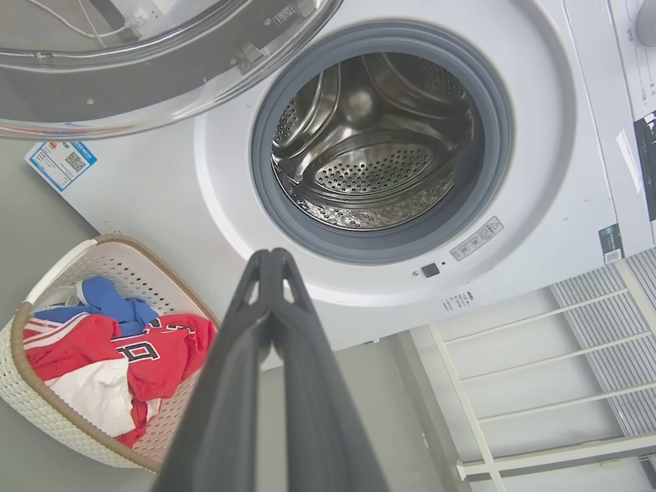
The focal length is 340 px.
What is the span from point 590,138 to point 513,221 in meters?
0.13

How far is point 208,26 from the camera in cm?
24.6

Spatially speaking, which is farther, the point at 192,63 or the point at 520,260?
the point at 520,260

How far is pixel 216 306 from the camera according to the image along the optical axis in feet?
2.02

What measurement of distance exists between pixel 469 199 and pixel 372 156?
1.347 feet

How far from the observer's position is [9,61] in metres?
0.20

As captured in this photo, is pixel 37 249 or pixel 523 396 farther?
pixel 523 396

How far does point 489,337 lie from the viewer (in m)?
1.96

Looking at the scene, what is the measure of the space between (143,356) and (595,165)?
62.7 cm

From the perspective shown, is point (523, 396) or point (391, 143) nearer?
point (391, 143)

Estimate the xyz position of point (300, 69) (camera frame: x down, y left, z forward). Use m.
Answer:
(-0.216, 0.034, 0.401)

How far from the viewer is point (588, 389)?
171.6 cm

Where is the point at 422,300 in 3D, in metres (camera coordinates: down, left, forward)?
(0.089, -0.152, 0.575)

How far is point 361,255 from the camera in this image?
1.820 feet

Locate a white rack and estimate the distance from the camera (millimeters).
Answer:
(568, 383), 1756 millimeters

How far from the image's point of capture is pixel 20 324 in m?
0.29

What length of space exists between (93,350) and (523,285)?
0.61 m

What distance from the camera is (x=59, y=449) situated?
1.300 feet
